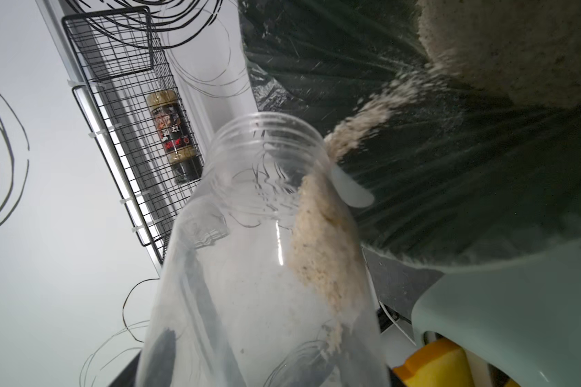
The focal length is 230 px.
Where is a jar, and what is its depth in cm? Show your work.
Location: (176, 135)
Edges: (161, 140), (189, 131)
Apparent size = sqrt((189 - 161)^2 + (140 - 131)^2) = 29 px
True size: about 3.4 cm
Depth = focal length * true size / apparent size = 230 * 3.4 / 29 = 27.0 cm
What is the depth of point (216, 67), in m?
0.447
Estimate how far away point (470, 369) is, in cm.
20.8
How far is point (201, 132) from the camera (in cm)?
44.8
